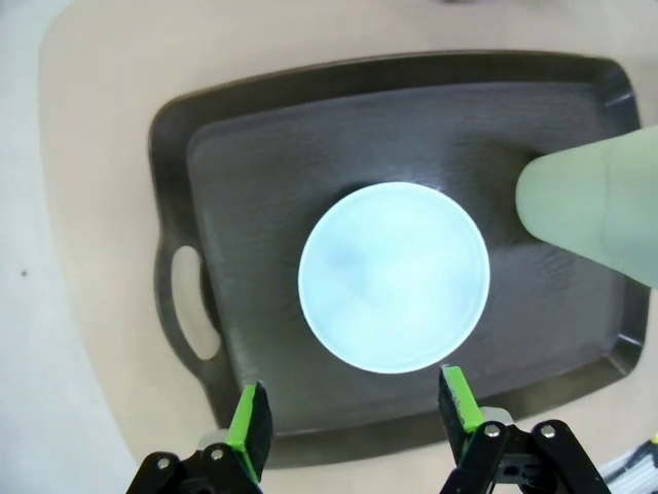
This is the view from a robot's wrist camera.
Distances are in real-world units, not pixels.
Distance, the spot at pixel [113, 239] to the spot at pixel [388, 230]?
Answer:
approximately 195 mm
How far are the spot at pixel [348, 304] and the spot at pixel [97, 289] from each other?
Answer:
approximately 190 mm
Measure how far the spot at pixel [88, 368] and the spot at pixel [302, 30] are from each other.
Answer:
approximately 322 mm
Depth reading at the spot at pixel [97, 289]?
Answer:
approximately 250 mm
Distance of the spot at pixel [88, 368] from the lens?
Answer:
approximately 267 mm
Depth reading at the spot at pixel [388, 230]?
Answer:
approximately 229 mm
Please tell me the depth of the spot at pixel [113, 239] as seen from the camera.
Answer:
approximately 245 mm
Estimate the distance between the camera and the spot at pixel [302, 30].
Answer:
approximately 236 mm
